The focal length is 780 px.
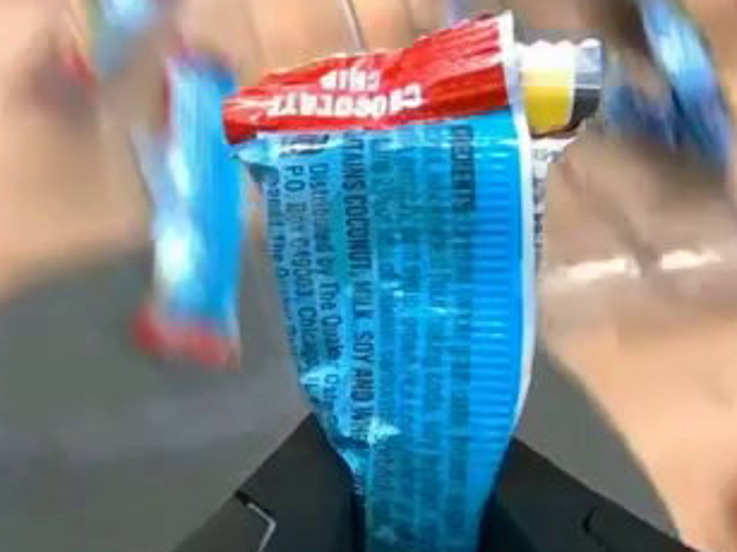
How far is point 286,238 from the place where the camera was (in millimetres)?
78

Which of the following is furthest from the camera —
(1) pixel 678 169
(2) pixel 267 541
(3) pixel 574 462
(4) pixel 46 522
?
(1) pixel 678 169

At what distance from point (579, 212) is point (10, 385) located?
25.9 cm

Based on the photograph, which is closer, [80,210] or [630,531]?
[630,531]

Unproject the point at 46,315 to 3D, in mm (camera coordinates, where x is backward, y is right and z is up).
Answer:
(-286, -122, -15)

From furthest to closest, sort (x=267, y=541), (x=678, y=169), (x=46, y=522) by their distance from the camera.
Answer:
(x=678, y=169) → (x=46, y=522) → (x=267, y=541)

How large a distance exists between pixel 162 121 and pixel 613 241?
214 millimetres

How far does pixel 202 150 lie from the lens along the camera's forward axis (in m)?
0.292

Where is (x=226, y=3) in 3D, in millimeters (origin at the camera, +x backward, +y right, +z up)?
(-351, -65, 123)

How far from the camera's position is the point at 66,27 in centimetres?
32.5

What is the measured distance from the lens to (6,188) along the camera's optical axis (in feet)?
0.973

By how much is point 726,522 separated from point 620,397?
7.1 cm

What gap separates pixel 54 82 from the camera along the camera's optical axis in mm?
316

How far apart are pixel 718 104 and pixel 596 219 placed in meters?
0.080

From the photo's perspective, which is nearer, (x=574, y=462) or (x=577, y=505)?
(x=577, y=505)

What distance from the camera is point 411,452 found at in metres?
0.076

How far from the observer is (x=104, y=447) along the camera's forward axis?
0.913 feet

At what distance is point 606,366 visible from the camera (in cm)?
35.3

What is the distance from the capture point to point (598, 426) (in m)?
0.342

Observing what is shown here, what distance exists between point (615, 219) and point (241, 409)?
0.201 metres

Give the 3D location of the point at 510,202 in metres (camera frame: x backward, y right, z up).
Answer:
(-0.072, 0.013, 0.007)

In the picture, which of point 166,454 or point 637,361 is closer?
point 166,454

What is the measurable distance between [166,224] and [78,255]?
4.2 centimetres
